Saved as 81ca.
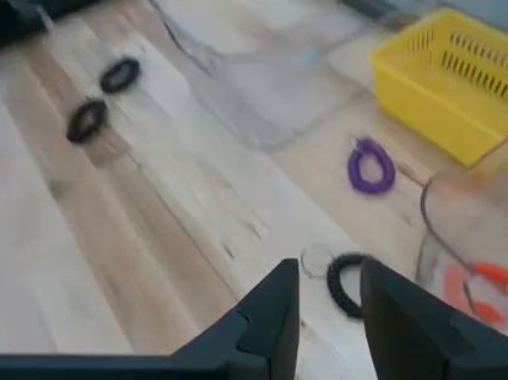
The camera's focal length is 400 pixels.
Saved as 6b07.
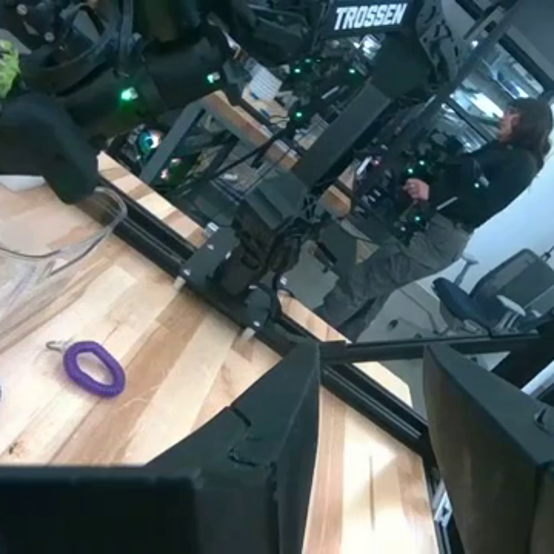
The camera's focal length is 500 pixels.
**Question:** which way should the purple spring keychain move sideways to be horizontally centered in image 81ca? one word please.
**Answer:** left

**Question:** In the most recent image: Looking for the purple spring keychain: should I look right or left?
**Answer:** left

